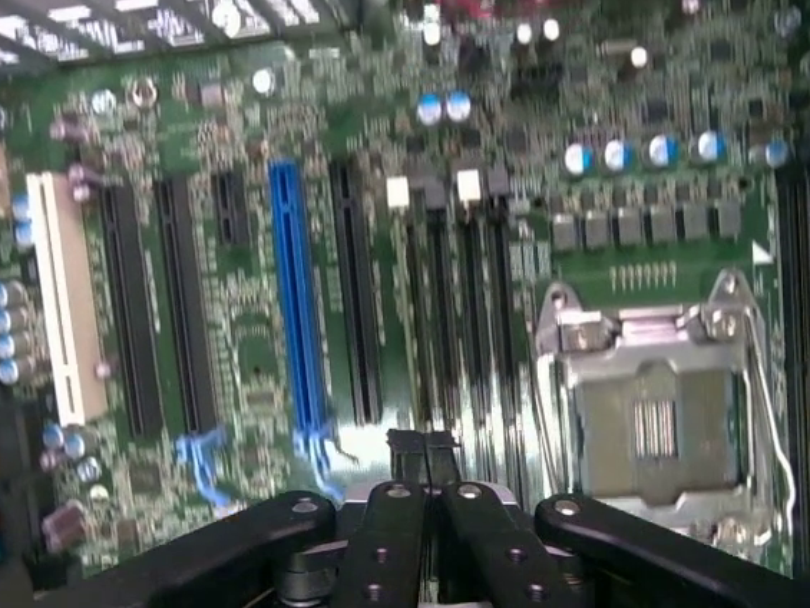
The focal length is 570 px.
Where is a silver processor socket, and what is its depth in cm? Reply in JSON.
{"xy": [655, 390], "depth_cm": 18.7}
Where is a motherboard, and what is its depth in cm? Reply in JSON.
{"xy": [493, 233], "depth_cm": 18.9}
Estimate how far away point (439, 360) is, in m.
0.194
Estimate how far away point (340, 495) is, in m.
0.200
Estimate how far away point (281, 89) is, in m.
0.193
